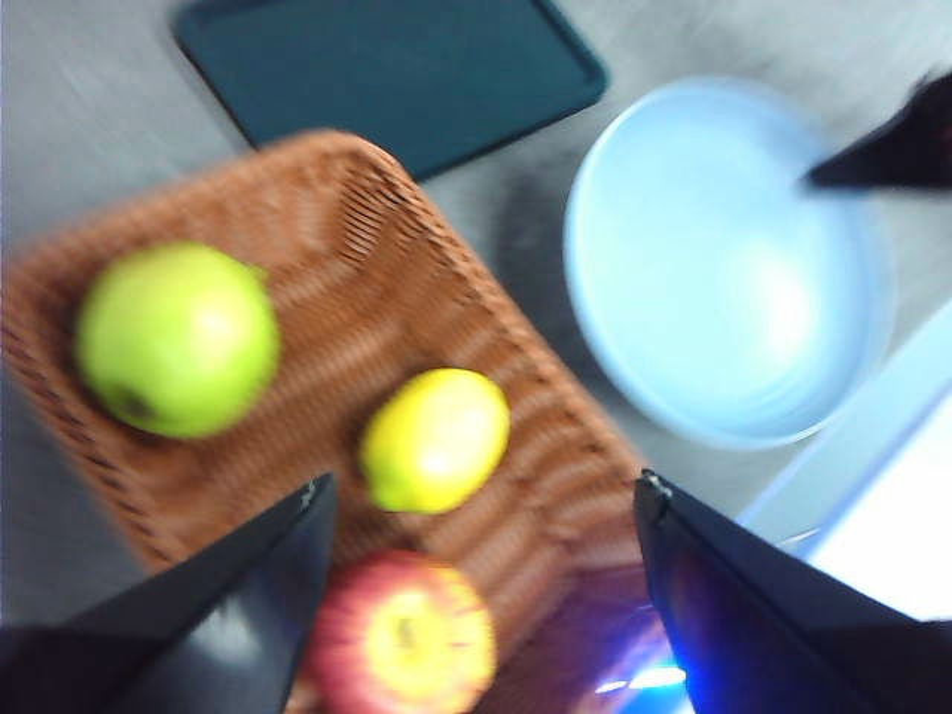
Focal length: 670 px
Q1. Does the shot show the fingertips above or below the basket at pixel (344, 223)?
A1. Below

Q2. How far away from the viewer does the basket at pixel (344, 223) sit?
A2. 36.9 cm

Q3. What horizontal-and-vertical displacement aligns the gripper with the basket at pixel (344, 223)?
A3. Left: 7.8 cm / up: 1.1 cm

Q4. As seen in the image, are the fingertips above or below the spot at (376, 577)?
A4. Above

